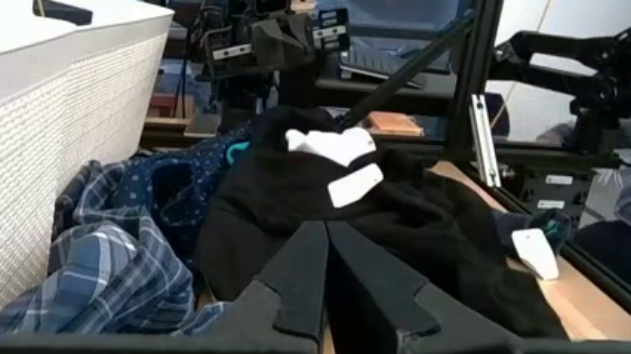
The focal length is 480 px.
**Tell me whether the surface at [554, 168] is closer to the camera than the surface at [150, 162]. Return a boolean.**
False

**How distant is the surface at [279, 294] from the surface at [296, 153], in inches?**
Roughly 19.2 inches in a straight line.

**depth of the surface at [279, 294]
(Unit: inches)**
The camera is 2.7 inches from the surface at [279, 294].

**Of the surface at [162, 166] and the surface at [296, 131], which lies nearer to the camera?**
Looks like the surface at [162, 166].

**Report the point-to-point distance between the surface at [162, 166] and the surface at [193, 193]. (Unit: inches)**
About 1.6 inches, straight-line.

**In three-dimensional space, how far apart are the surface at [296, 131] and the surface at [554, 168], in inches?**
I'd say 21.3 inches.

